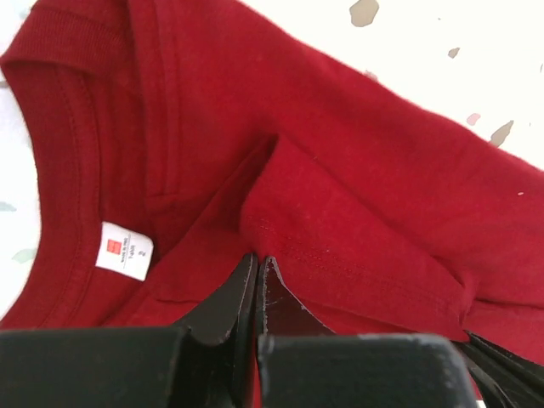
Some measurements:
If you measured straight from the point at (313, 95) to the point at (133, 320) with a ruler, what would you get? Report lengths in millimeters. roughly 148 millimeters
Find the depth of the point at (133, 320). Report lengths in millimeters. The point at (133, 320) sits about 171 millimeters away.
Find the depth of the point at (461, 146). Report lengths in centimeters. Approximately 21.1 centimeters.
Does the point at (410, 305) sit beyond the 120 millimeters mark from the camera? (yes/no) Yes.
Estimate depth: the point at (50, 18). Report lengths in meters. 0.119 meters.
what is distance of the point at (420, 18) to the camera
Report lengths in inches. Roughly 7.1 inches.
